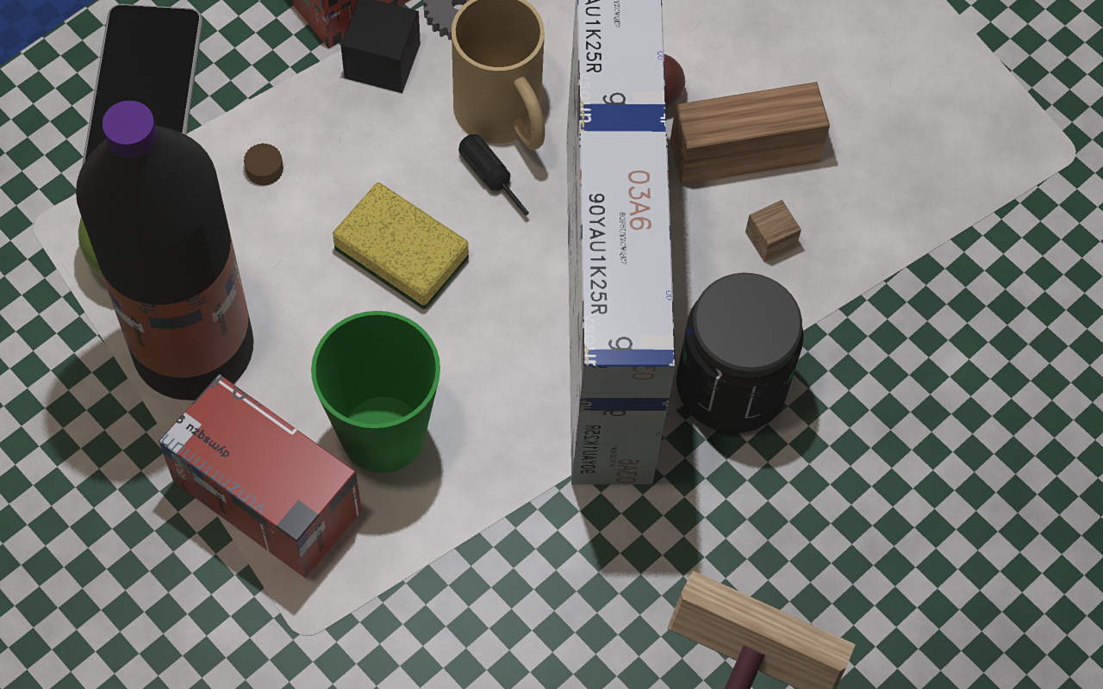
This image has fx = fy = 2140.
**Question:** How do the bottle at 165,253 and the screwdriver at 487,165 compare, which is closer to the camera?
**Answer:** The bottle.

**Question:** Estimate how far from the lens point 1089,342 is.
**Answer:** 1.57 meters.

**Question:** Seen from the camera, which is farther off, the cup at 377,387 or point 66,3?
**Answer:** Point 66,3.

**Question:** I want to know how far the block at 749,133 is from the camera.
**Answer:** 1.57 meters.

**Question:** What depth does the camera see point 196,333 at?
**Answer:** 1.44 meters.

